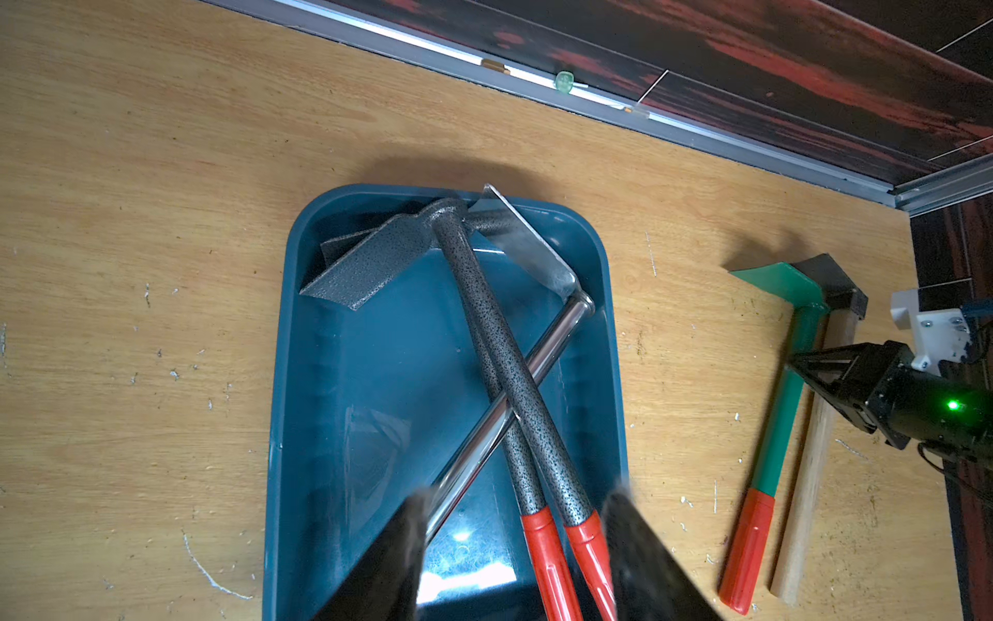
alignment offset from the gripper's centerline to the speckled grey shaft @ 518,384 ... right by 1.0 cm, down by 6.8 cm
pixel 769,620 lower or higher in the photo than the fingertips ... lower
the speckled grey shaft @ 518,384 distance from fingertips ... 15.4 cm
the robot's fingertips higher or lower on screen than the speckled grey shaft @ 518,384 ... lower
